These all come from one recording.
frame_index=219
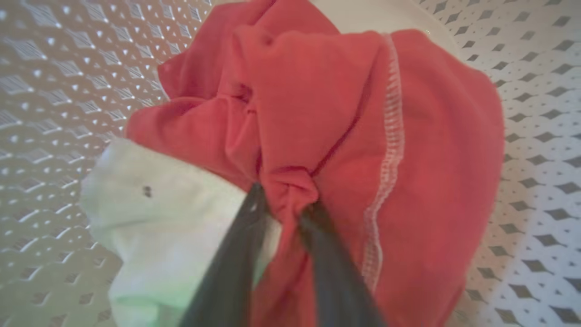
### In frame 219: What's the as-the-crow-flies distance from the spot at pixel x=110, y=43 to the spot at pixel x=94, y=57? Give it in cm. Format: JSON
{"result_cm": 0.9}

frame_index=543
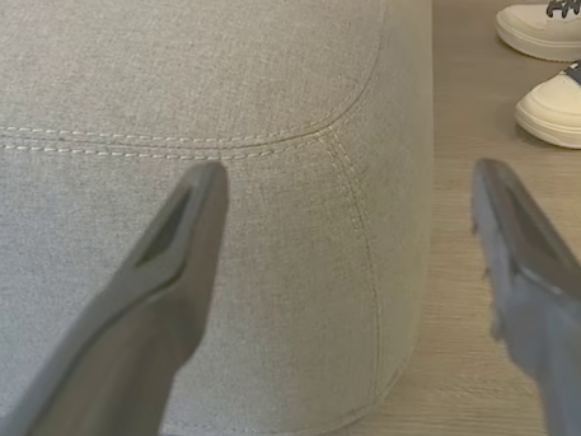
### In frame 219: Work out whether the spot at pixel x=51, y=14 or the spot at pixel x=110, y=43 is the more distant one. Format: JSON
{"result": "spot at pixel x=110, y=43"}

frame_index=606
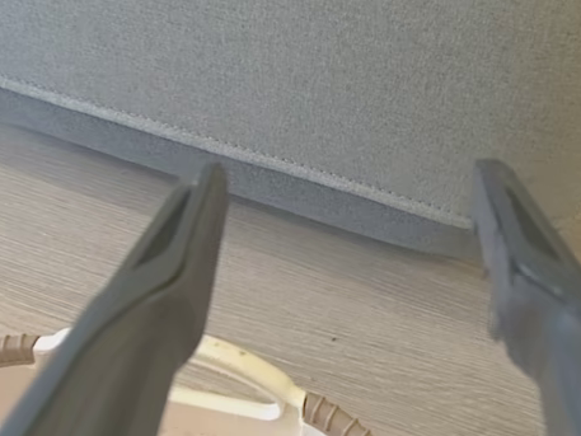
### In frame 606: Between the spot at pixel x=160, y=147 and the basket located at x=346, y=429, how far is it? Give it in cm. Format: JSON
{"result_cm": 25.8}

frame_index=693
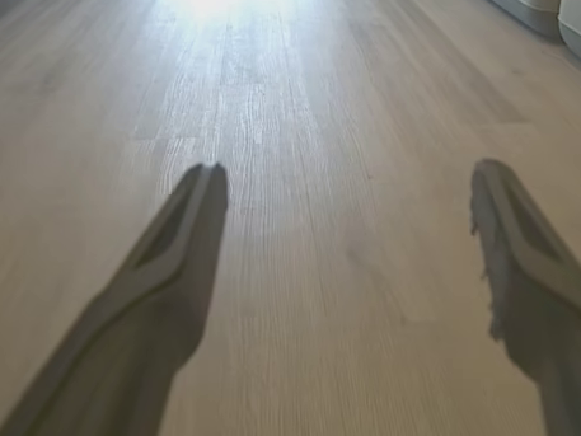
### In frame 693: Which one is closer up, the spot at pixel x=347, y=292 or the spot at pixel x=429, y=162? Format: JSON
{"result": "spot at pixel x=347, y=292"}

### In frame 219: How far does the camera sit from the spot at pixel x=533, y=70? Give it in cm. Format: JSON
{"result_cm": 11.0}

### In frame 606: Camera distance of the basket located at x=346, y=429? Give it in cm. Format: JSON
{"result_cm": 26.2}

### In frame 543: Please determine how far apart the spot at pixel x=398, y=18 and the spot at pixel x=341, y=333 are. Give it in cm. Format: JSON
{"result_cm": 20.7}

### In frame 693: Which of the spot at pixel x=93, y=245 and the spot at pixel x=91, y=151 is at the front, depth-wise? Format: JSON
{"result": "spot at pixel x=93, y=245"}

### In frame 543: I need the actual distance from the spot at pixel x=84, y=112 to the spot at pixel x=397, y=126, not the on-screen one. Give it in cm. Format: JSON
{"result_cm": 16.9}

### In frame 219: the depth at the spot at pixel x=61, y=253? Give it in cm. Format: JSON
{"result_cm": 10.7}

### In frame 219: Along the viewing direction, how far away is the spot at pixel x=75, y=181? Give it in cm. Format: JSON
{"result_cm": 10.9}

